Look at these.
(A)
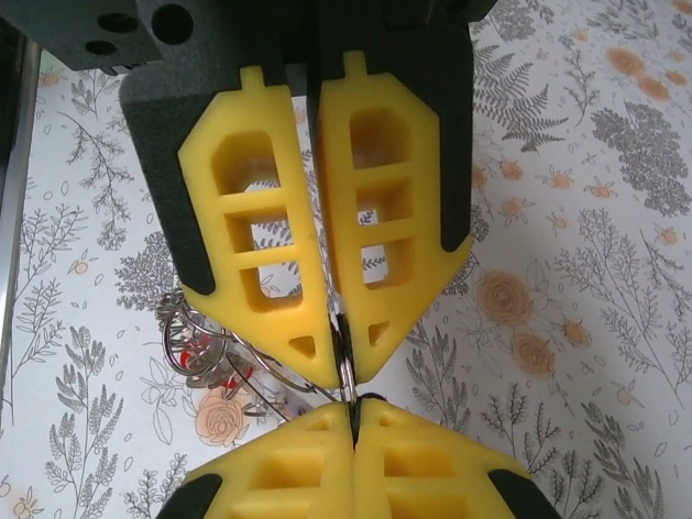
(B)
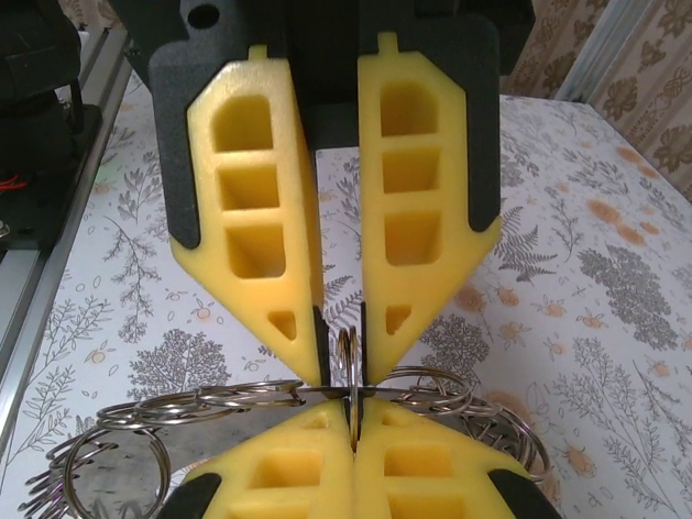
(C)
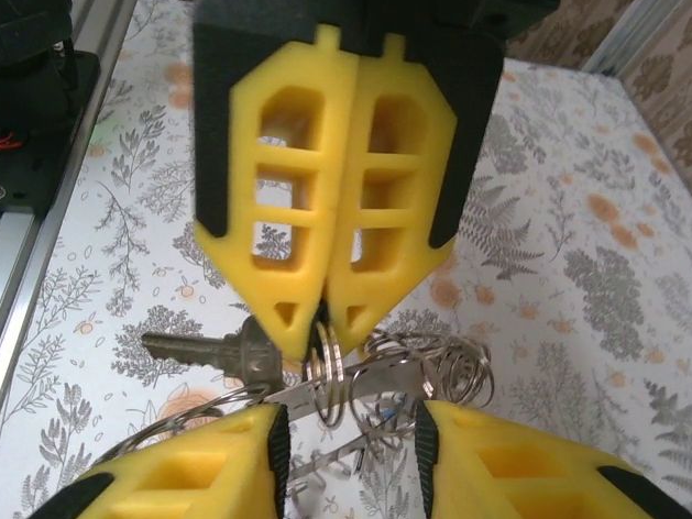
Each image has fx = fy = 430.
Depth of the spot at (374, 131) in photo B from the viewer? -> 7.9 centimeters
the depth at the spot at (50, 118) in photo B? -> 34.1 centimeters
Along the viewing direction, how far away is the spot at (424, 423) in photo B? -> 7.7 centimeters
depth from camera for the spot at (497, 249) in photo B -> 42.3 centimeters
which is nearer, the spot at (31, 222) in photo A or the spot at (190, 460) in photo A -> the spot at (190, 460) in photo A
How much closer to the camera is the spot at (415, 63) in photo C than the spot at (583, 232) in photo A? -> 26.2 centimeters
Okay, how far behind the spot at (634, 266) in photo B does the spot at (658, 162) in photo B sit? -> 19.8 centimeters
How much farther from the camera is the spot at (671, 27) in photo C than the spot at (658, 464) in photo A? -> 37.4 centimeters
